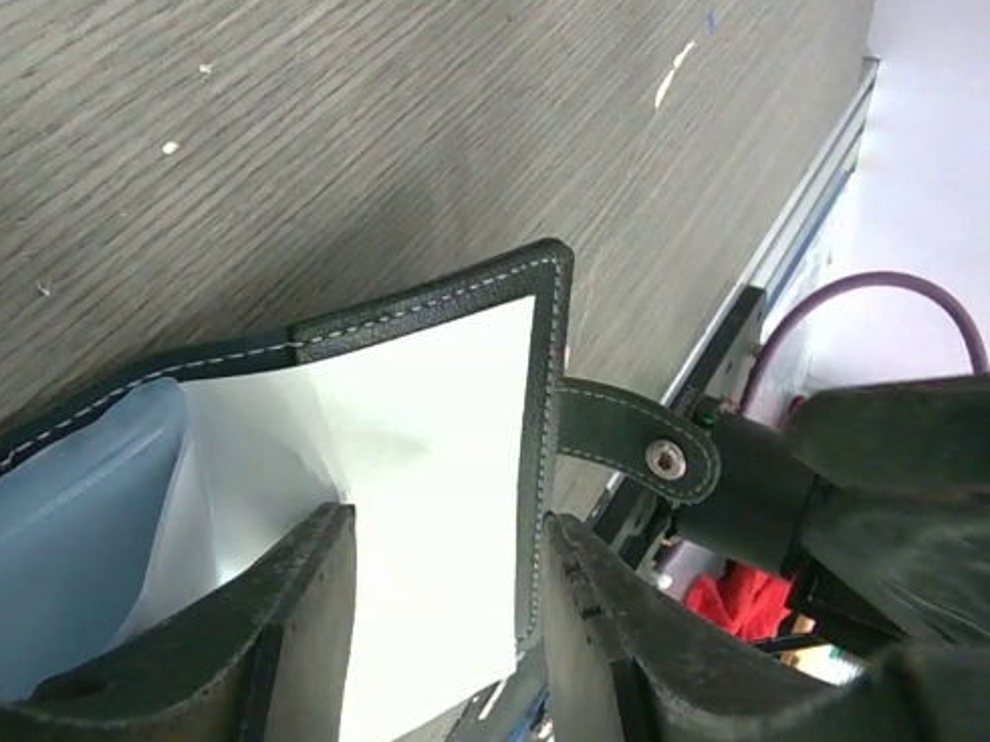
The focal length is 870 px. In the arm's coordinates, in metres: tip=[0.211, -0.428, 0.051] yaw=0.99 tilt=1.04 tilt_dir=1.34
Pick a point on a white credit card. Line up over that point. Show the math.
White credit card: at (410, 430)
Going straight down, the gripper lands at: (382, 494)
Gap right in the image ≈ 0.007 m
Gap up in the image ≈ 0.011 m
Image right, in the arm's axes = (cos(yaw), sin(yaw)) = (cos(0.99), sin(0.99)) = (0.549, 0.836)
Image up, in the arm's axes = (-sin(yaw), cos(yaw)) = (-0.836, 0.549)
Move = gap right · image right + gap up · image up = 0.007 · (0.549, 0.836) + 0.011 · (-0.836, 0.549) = (-0.005, 0.012) m
Target = tip + move = (0.211, -0.428) + (-0.005, 0.012) = (0.206, -0.416) m
Length of the move = √((-0.005)² + 0.012²) = 0.013 m
Lined up to begin with (within 0.02 m)? 0.013 < 0.02, so yes
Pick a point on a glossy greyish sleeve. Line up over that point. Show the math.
Glossy greyish sleeve: at (7, 553)
Going straight down, the gripper lands at: (382, 494)
Gap right in the image ≈ -0.061 m
Gap up in the image ≈ 0.028 m (measured in the arm's xy plane; from this camera angle, the point appears below the landing spot)
Image right, in the arm's axes = (cos(yaw), sin(yaw)) = (cos(0.99), sin(0.99)) = (0.549, 0.836)
Image up, in the arm's axes = (-sin(yaw), cos(yaw)) = (-0.836, 0.549)
Move = gap right · image right + gap up · image up = -0.061 · (0.549, 0.836) + 0.028 · (-0.836, 0.549) = (-0.057, -0.036) m
Target = tip + move = (0.211, -0.428) + (-0.057, -0.036) = (0.154, -0.464) m
Length of the move = √((-0.057)² + (-0.036)²) = 0.067 m
Lined up to begin with (within 0.02 m)? 0.067 ≥ 0.02, so no
